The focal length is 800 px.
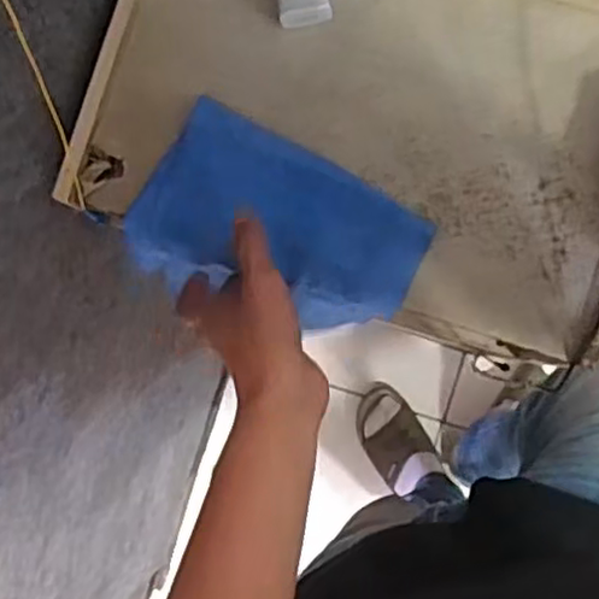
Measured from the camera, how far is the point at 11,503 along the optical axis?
71.1 cm

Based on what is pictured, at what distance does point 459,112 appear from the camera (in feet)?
1.80

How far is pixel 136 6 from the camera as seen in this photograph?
0.58 meters

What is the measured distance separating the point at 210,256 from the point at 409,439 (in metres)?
0.85

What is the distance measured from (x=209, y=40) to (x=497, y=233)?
0.807 ft

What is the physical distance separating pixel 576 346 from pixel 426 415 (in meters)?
0.90

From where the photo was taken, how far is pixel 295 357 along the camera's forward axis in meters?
0.47

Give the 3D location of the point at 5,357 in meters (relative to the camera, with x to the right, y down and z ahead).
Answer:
(-0.225, 0.044, 0.614)

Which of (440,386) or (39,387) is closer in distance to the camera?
(39,387)

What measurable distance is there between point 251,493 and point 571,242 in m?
0.28

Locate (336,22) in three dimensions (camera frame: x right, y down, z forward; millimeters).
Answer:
(26, -194, 560)

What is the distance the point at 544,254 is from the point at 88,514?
2.069ft

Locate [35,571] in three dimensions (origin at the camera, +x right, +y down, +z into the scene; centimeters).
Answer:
(-27.1, 28.0, 82.5)

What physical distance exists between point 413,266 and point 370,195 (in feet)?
0.19

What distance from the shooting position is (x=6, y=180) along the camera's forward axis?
53.7 centimetres

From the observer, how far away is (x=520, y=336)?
542 mm

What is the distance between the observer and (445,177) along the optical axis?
1.815 feet

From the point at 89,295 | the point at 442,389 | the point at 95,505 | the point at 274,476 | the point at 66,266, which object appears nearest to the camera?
the point at 274,476

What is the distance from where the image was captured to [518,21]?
54.6 cm

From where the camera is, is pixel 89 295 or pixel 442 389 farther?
pixel 442 389

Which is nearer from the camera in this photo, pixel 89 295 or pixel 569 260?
pixel 569 260

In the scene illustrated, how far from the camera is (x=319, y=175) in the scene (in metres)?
0.55

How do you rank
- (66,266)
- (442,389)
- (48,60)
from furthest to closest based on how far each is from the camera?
(442,389), (66,266), (48,60)
